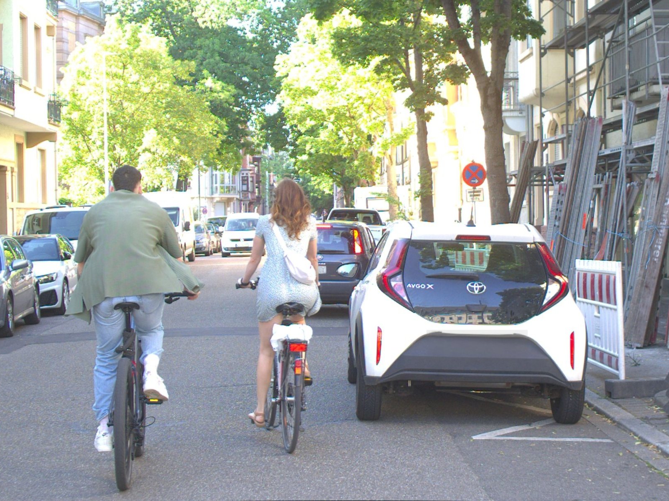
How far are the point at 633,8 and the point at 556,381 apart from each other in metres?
15.2

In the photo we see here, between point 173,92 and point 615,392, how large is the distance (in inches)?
2234

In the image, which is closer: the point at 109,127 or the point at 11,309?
the point at 11,309

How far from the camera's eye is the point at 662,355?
1619cm

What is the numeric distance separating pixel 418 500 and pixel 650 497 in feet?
4.44

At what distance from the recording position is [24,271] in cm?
2066

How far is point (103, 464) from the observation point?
827cm

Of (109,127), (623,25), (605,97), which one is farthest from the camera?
(109,127)

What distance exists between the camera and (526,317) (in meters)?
10.4

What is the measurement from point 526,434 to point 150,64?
2309 inches

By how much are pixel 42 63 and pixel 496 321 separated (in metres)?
32.1

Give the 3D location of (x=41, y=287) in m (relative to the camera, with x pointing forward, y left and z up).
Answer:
(21.98, 4.50, -0.56)

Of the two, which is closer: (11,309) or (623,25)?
(11,309)

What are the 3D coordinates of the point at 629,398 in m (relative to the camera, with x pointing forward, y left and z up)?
(11.86, -2.44, -1.21)

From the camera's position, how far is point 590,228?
2174 centimetres

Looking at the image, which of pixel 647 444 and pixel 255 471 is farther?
pixel 647 444

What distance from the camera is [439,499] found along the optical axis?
8088 mm

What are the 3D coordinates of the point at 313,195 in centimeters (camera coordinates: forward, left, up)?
(974, 14, 37)

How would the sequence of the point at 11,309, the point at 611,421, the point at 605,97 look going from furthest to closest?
1. the point at 605,97
2. the point at 11,309
3. the point at 611,421

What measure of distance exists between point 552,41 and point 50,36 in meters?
18.3

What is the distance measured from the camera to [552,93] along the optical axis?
3289cm

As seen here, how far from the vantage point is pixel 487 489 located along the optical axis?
8.41m

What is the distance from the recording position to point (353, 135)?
7212 centimetres
